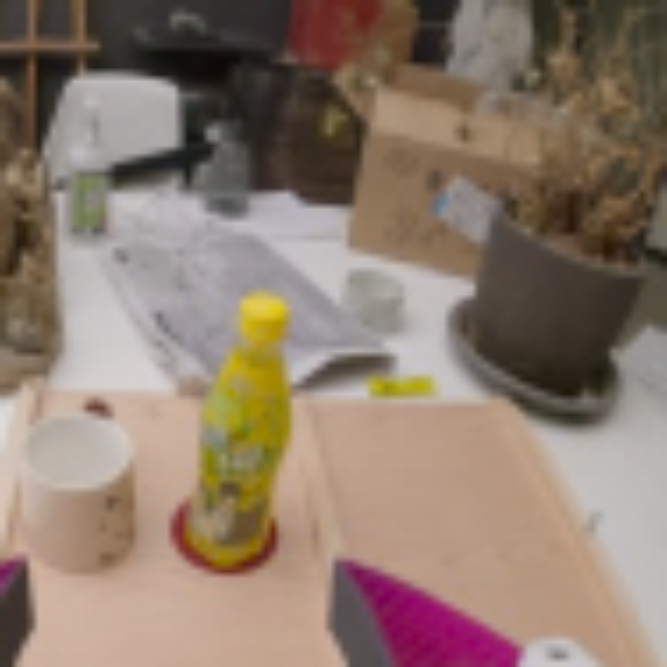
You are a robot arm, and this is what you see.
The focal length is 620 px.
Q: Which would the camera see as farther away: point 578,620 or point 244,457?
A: Point 578,620
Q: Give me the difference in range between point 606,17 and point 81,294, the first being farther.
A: Roughly 227.3 centimeters
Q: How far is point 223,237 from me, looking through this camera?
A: Roughly 98.0 centimeters
